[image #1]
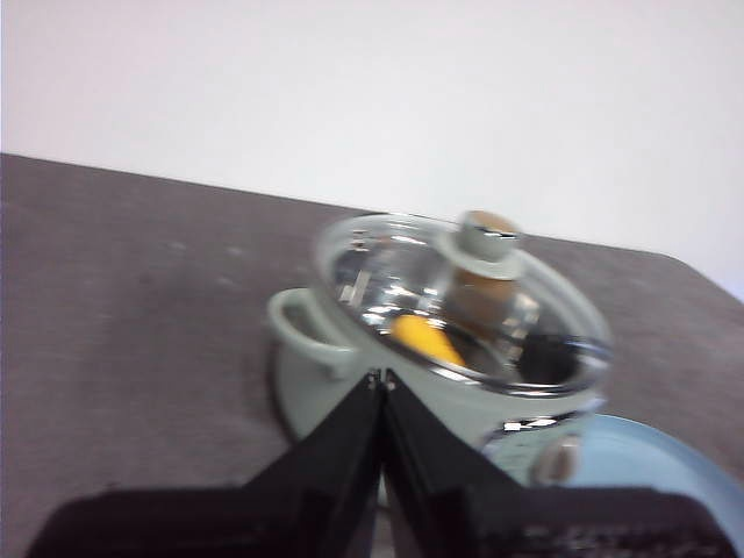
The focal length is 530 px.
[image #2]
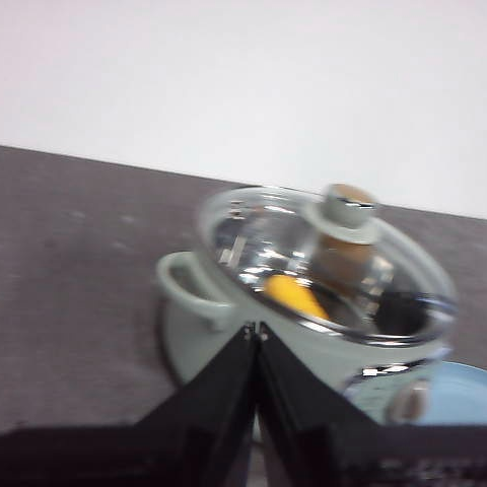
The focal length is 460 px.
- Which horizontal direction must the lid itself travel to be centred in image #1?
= left
